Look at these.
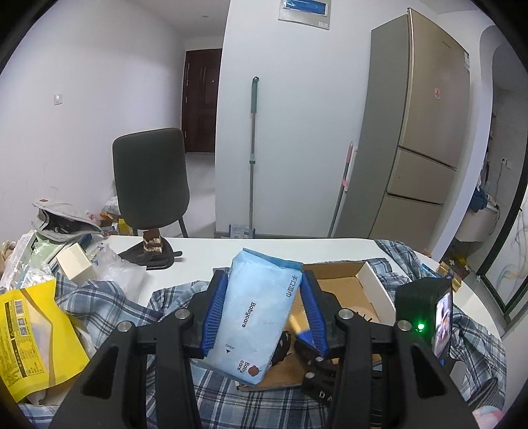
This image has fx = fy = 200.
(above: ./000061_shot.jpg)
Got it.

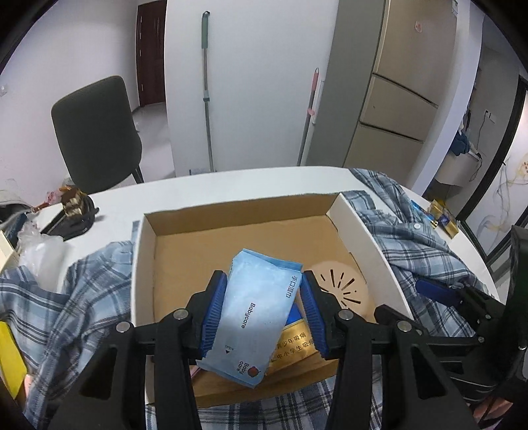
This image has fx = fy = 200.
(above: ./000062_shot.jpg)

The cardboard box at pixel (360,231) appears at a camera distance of 219 millimeters.
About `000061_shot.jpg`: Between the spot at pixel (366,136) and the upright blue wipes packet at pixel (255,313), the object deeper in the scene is the spot at pixel (366,136).
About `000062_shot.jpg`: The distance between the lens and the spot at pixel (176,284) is 184 millimeters.
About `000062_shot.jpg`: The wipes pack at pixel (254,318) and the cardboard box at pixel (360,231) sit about 172 millimeters from each other.
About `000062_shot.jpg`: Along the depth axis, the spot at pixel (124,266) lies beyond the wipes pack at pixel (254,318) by 78 millimeters.
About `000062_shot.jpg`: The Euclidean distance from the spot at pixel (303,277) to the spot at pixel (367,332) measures 53 millimeters.
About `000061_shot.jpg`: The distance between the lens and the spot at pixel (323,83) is 1010 millimeters.
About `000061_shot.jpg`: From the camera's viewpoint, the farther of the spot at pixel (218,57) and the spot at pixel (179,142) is the spot at pixel (218,57).
